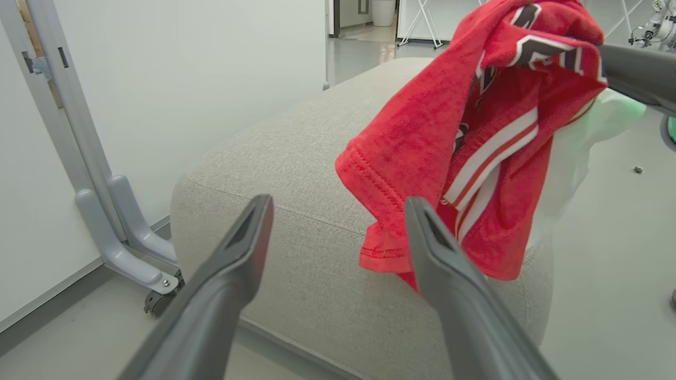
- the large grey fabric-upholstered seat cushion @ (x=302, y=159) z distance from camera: 0.48m.
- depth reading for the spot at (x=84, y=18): 0.56m.
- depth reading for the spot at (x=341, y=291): 0.38m.
